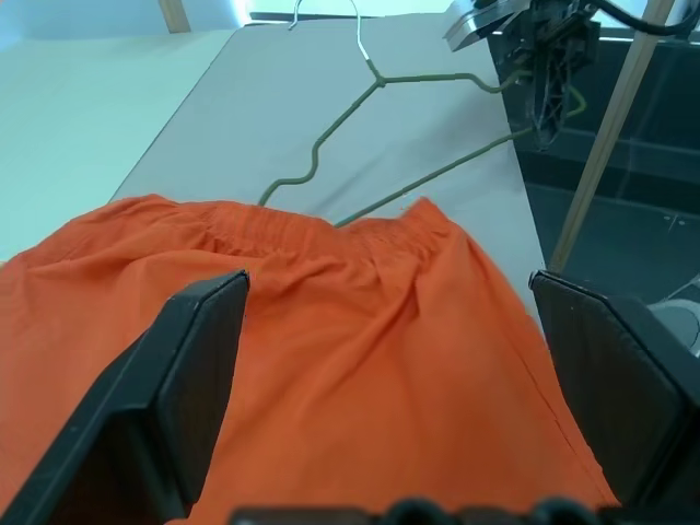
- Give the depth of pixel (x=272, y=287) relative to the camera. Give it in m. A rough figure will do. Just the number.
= 0.28
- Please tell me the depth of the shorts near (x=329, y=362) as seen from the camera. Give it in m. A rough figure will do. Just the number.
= 0.27
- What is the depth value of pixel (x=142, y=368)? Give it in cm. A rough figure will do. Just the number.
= 6
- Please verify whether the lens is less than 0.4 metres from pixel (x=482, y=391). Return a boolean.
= true
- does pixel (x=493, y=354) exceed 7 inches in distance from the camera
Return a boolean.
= true
